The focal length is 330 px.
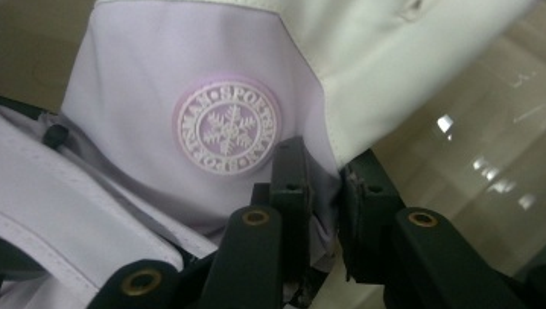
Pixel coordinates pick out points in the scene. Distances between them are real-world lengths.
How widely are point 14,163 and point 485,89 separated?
17.7 cm

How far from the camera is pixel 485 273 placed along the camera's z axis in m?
0.054

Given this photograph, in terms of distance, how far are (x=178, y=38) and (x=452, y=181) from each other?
126 millimetres

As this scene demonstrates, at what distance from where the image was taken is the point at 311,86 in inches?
3.59

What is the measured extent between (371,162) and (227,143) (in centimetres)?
4.0

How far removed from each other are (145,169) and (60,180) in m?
0.020

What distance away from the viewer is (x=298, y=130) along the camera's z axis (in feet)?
0.315

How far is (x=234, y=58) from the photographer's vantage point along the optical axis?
0.282 feet

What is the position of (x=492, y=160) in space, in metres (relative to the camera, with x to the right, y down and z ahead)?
(0.096, 0.003, 0.141)

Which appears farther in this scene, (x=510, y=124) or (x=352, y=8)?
(x=510, y=124)

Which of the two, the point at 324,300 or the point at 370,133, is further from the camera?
the point at 324,300

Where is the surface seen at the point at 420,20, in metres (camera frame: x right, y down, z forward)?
(0.036, -0.033, 0.079)

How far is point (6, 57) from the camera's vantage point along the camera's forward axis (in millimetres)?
149

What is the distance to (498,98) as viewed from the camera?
14.5 centimetres

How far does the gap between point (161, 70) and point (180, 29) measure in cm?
1.1

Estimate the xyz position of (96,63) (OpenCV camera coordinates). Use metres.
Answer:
(-0.047, -0.024, 0.089)

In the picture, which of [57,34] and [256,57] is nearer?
[256,57]

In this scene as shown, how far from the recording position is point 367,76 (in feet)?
0.281

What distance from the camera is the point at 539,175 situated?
0.135m

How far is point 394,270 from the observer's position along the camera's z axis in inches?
2.86

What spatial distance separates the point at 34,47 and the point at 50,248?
0.114m
